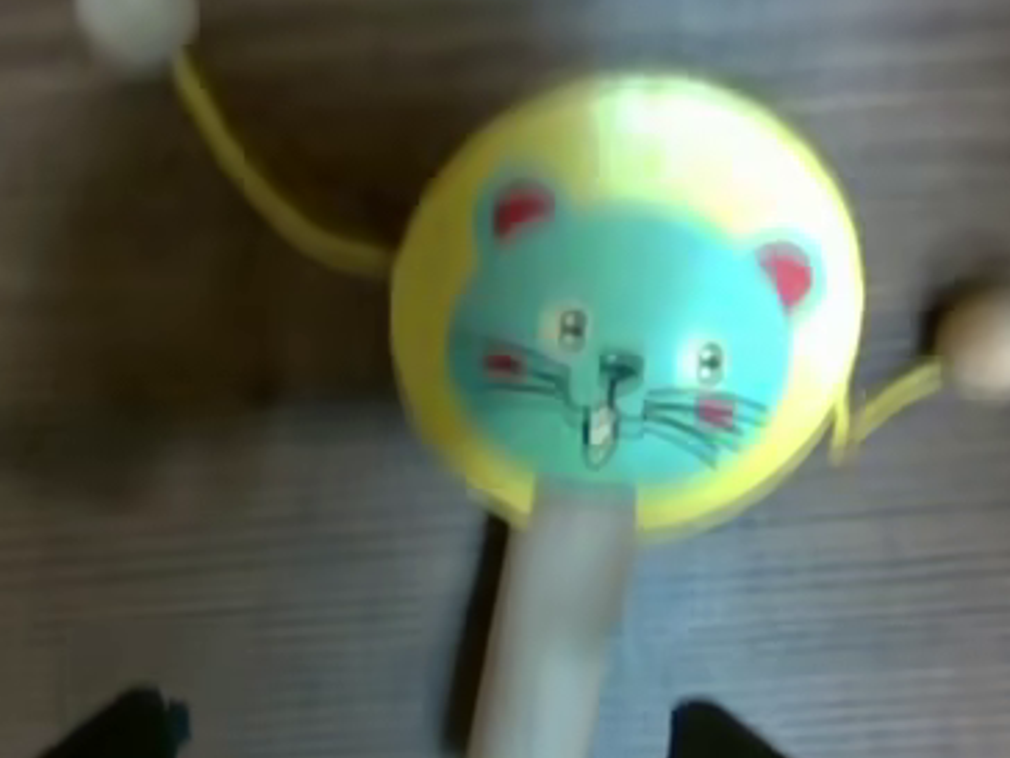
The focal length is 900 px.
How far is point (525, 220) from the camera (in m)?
0.094
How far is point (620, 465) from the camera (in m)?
0.101
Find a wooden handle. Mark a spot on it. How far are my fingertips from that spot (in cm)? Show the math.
Where the fingertips would meet: pixel (417, 732), depth: about 9.5 cm
Wooden handle: pixel (567, 573), depth: about 10.5 cm
Forward = object depth - fingertip depth = 10.5 - 9.5 = 1.0 cm
Right of the fingertips: about 1.7 cm
Down from the fingertips: about -1.5 cm
Straight-line distance = sqrt(forward^2 + right^2 + down^2) = sqrt(1.0^2 + 1.7^2 + (-1.5)^2) = 2.5 cm
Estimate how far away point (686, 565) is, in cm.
11.8
